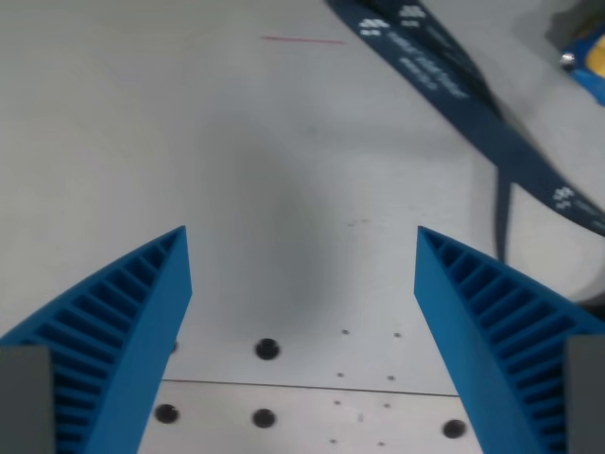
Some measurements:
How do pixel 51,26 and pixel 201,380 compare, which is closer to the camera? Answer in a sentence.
Pixel 51,26 is closer.

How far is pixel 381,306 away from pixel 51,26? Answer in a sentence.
It's about 26.0 cm.

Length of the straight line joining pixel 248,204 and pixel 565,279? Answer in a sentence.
The distance is about 21.5 cm.

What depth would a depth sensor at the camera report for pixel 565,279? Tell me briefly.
Depth: 38.1 cm.

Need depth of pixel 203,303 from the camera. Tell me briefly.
Depth: 38.5 cm.

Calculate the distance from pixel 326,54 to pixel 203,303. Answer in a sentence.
That's roughly 18.0 cm.

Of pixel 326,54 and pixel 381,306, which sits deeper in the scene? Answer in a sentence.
Pixel 381,306 is farther.

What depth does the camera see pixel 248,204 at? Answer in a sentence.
It's roughly 35.5 cm from the lens.

